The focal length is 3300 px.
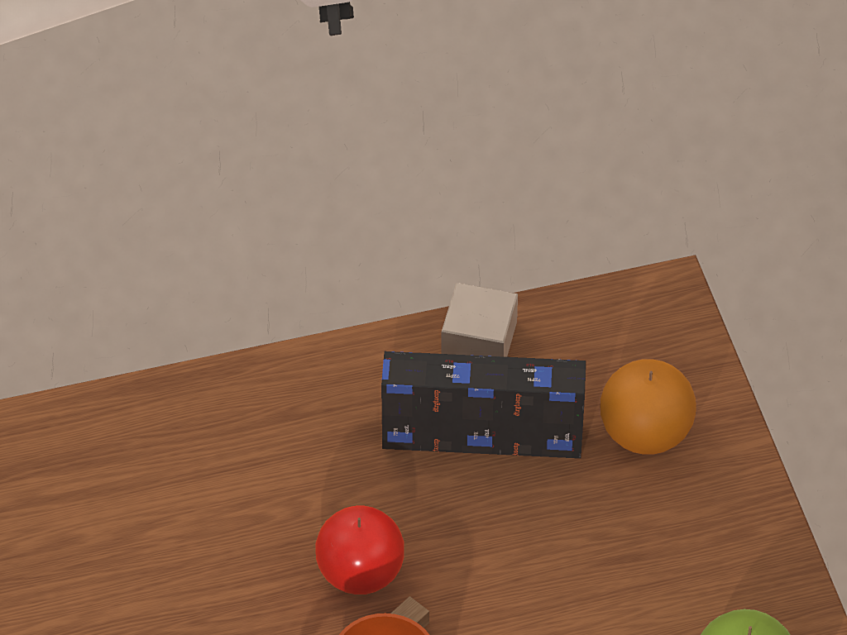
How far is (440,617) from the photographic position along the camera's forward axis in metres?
2.695

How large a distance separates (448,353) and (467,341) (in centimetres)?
2.7

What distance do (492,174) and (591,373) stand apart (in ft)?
3.552

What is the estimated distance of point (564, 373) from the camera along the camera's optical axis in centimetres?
274.0

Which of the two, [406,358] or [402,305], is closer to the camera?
[406,358]

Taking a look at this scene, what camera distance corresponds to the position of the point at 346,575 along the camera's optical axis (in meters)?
2.667

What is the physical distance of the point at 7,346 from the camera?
147.55 inches

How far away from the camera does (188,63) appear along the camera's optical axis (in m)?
4.026

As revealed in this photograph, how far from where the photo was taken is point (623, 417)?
2.753m

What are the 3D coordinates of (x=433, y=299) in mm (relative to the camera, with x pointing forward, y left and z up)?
(3791, -11, 20)

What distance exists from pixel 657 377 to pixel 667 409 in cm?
2.9

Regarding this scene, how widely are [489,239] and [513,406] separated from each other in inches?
43.95

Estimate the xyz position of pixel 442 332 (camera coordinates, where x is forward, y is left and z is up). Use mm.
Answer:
(2833, -16, -13)

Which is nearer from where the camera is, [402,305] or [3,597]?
[3,597]

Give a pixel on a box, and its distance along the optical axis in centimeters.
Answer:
(482, 404), 274.6 centimeters

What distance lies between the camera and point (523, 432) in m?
2.772

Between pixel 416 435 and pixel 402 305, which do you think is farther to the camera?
pixel 402 305

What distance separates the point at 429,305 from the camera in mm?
3786
